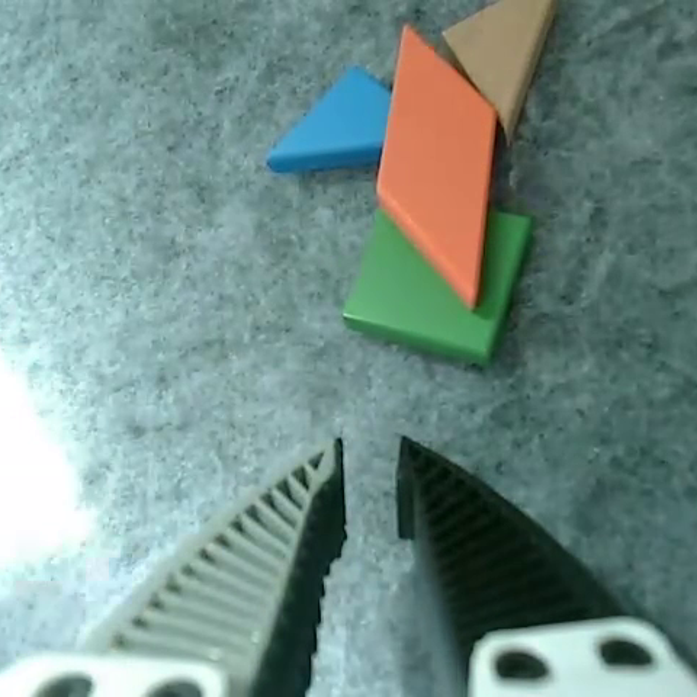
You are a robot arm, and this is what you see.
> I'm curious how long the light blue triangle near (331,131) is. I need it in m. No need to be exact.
0.03 meters.
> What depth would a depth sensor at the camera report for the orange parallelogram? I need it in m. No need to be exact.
0.15 meters.
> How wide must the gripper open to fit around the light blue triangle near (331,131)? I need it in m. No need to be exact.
0.02 meters.
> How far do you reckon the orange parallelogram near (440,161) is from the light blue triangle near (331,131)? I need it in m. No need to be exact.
0.03 meters.
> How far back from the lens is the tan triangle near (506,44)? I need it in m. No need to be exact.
0.15 meters.
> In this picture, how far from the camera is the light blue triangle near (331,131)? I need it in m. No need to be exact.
0.15 meters.
